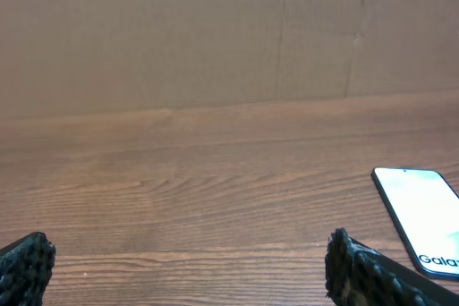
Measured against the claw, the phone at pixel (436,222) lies right.
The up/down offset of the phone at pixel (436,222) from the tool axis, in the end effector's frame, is 123 mm down.
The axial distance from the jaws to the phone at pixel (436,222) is 153 mm.
